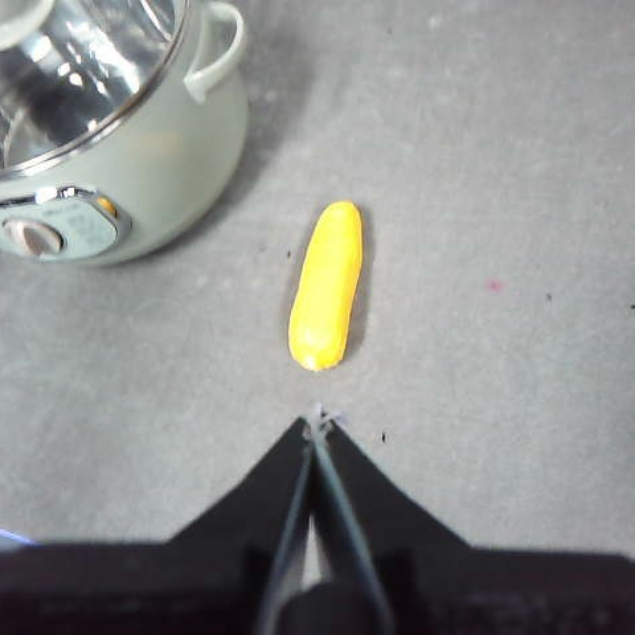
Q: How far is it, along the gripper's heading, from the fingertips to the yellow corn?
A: 27.5 cm
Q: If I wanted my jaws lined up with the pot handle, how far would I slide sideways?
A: Left by 8.2 cm
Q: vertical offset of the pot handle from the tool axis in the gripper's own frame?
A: Up by 7.4 cm
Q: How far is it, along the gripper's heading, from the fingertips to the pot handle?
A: 33.2 cm
